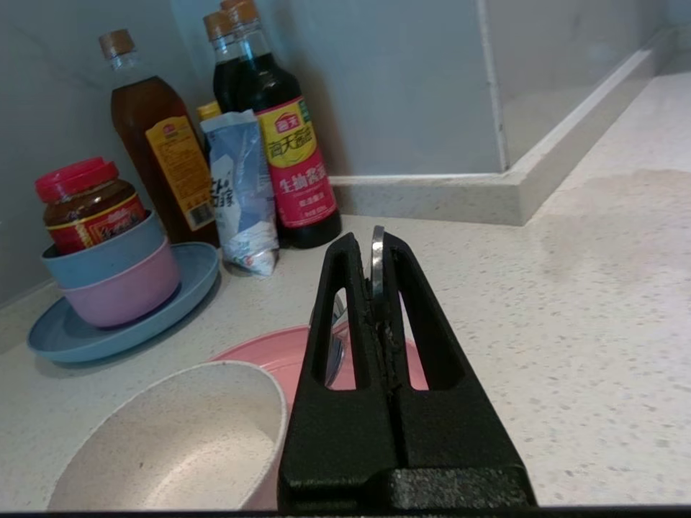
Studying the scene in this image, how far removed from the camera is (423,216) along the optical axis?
50.0 centimetres

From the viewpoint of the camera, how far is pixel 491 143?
427mm

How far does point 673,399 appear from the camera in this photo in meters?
0.229

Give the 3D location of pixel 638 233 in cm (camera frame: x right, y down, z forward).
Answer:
(22.2, -1.9, 36.1)

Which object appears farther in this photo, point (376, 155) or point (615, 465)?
point (376, 155)

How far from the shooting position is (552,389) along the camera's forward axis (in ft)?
0.841

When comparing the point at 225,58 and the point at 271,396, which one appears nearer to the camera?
the point at 271,396

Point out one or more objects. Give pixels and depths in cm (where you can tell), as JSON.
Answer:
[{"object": "pale-pink plate", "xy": [262, 353], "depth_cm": 32.4}, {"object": "small white bowl", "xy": [186, 438], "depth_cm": 25.7}, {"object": "spoon", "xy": [378, 268]}, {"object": "red-lidded jar", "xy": [85, 201], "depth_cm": 42.7}, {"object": "grey-blue plate", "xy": [85, 333]}]

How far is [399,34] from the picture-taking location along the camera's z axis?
434mm

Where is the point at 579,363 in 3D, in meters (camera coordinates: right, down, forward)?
(0.131, 0.059, 0.266)

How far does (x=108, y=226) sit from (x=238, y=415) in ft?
0.876

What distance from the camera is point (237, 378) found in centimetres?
24.6

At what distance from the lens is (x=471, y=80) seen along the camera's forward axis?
411 millimetres

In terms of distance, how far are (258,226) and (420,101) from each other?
204 millimetres

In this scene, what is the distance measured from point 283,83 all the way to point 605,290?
0.335 metres

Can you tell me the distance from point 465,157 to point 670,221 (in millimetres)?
175

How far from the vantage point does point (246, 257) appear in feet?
1.603
